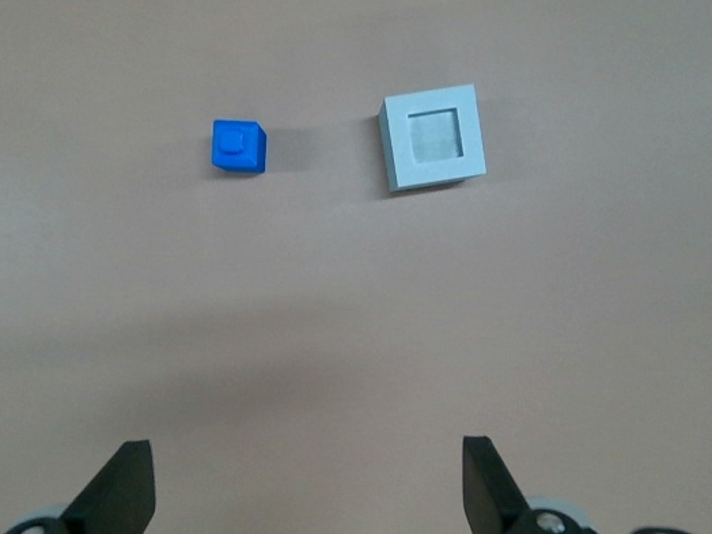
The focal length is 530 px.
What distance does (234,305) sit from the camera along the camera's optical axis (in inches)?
23.76

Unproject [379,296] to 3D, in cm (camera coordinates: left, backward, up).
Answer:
(-2.7, -61.0, -3.4)

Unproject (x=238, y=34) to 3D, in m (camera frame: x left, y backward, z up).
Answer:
(0.133, -0.582, 0.263)

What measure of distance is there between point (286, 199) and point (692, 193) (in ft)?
1.57

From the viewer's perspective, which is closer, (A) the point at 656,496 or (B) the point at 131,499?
(B) the point at 131,499

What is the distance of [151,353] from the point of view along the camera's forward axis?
60.2 centimetres

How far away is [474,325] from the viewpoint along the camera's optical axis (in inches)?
24.28

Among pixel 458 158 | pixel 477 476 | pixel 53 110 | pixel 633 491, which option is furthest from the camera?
pixel 633 491

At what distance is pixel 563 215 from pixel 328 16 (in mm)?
354

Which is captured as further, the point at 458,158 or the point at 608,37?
the point at 608,37

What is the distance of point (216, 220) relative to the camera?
0.60 metres

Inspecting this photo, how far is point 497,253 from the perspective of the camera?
2.011 feet

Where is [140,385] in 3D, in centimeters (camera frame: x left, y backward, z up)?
(25.0, -60.3, -13.7)

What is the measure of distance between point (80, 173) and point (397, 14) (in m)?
0.40

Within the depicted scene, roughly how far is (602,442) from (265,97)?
56.7 cm

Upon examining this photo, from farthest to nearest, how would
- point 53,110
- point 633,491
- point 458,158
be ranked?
1. point 633,491
2. point 53,110
3. point 458,158

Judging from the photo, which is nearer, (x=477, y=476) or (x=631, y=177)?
(x=477, y=476)

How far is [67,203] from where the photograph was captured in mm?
587

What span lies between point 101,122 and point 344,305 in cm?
34.6

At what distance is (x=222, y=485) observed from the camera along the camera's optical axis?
615 mm

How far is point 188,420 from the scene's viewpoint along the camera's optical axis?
23.94 inches

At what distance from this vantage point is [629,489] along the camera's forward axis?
63.6cm

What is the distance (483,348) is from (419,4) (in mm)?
403
